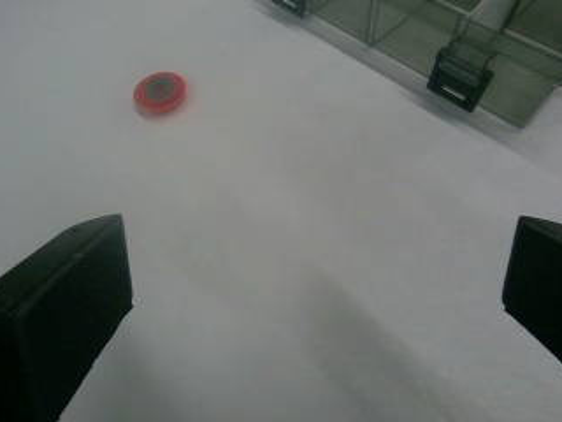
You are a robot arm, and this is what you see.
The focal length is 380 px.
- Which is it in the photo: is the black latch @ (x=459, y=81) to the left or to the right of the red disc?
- right
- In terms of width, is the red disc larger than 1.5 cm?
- yes
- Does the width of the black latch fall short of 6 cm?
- yes
